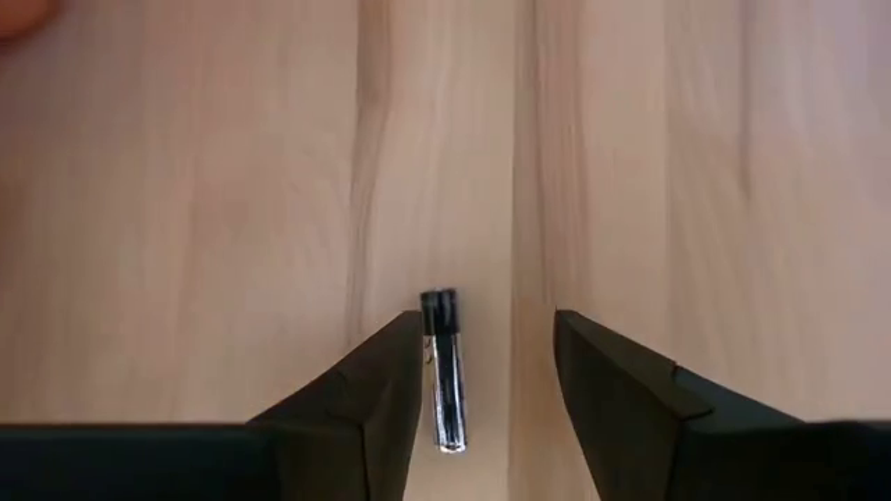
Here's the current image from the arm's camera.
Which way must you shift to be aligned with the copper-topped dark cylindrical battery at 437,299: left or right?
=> left
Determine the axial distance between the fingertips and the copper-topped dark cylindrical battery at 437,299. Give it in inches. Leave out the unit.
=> 0.7
